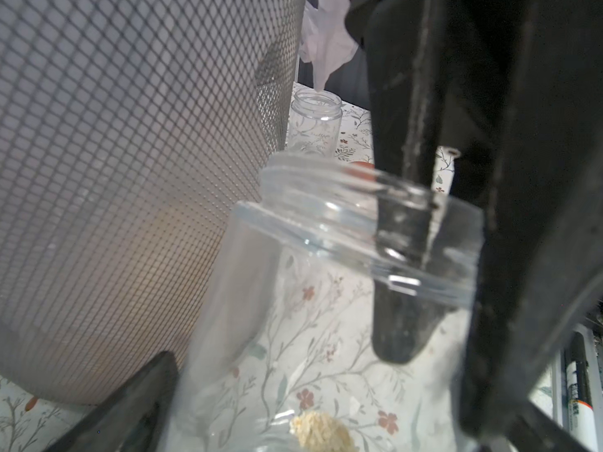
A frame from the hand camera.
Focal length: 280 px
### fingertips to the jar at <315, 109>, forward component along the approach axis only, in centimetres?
39.6

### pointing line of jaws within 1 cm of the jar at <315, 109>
no

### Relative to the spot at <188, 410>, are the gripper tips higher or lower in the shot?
higher

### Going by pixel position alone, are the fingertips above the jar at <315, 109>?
no

